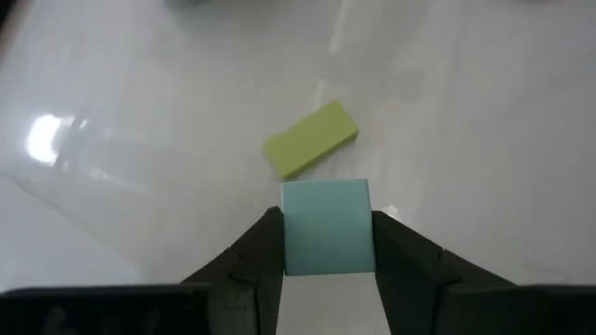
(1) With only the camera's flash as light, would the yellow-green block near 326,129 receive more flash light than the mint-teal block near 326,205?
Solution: No.
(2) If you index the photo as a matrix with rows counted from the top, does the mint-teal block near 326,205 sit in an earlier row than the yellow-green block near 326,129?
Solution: No.
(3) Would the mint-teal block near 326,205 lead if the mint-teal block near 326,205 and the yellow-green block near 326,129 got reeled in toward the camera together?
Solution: Yes.
